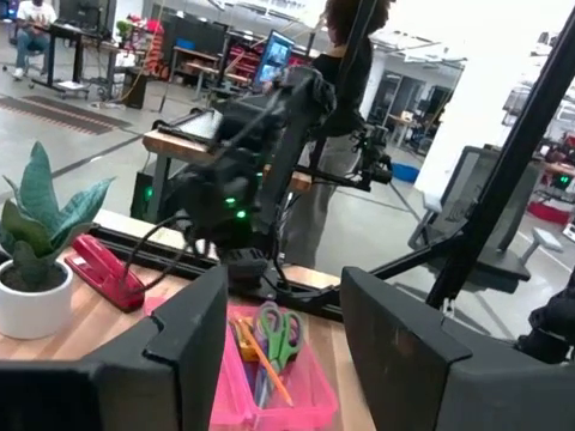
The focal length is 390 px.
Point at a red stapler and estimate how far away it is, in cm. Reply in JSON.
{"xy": [97, 265], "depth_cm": 65.7}
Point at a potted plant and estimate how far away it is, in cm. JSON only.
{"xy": [35, 228], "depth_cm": 46.7}
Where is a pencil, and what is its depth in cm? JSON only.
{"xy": [241, 323], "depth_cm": 65.6}
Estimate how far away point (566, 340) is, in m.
0.722
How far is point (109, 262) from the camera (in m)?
0.654
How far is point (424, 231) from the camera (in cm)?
242.6
